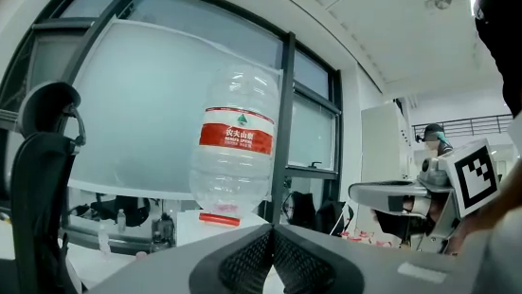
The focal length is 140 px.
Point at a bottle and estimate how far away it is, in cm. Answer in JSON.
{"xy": [229, 174], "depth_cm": 32.0}
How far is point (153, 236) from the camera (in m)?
0.57
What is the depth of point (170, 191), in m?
0.78
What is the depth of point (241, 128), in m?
0.33
